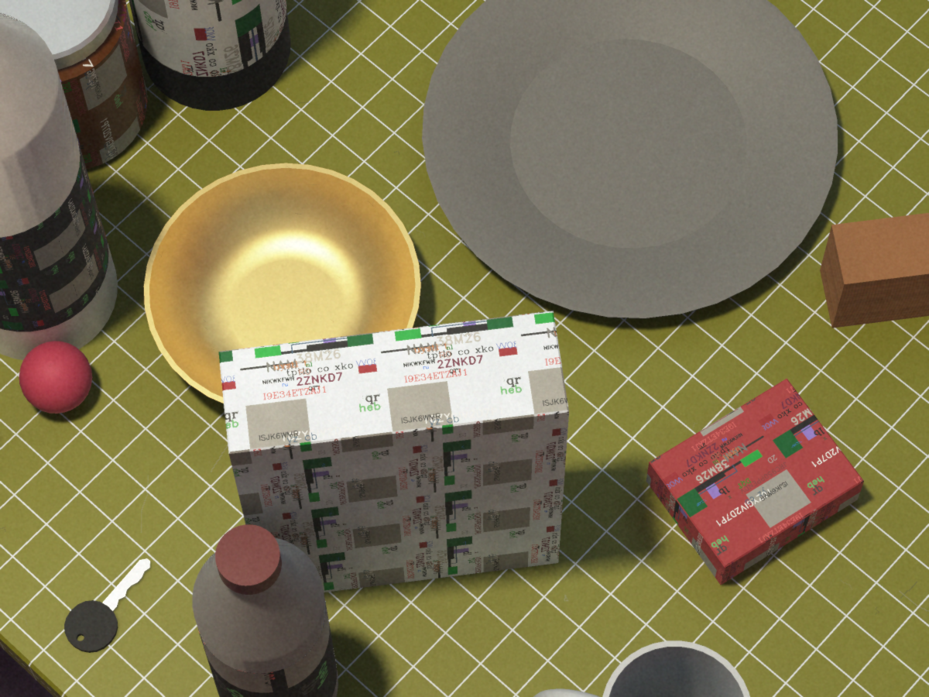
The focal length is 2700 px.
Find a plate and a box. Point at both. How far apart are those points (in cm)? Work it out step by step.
Plate: at (630, 148), depth ≈ 156.0 cm
Box: at (754, 481), depth ≈ 144.8 cm
Difference across the image ≈ 19.6 cm
Depth difference = 156.0 − 144.8 = 11.2 cm
Distance = √(difference across the image² + depth difference²) = √(19.6² + 11.2²) = 22.6 cm
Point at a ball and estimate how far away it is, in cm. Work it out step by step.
Pixel: (55, 377)
Edge pixels: (30, 351), (81, 402)
Size in pixels = √((81 − 30)² + (402 − 351)²) = 72 px
Actual size ≈ 3.9 cm
Depth = focal length × actual size / size in pixels = 2700 × 3.9 / 72 = 146.2 cm
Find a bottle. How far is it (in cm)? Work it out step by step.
Pixel: (264, 619)
Edge pixels: (198, 626), (325, 604)
Size in pixels = √((325 − 198)² + (626 − 604)²) = 129 px
Actual size ≈ 6.2 cm
Depth = focal length × actual size / size in pixels = 2700 × 6.2 / 129 = 129.8 cm
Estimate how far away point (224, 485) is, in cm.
148.2
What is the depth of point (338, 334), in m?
1.514
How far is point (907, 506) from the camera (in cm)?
147.4
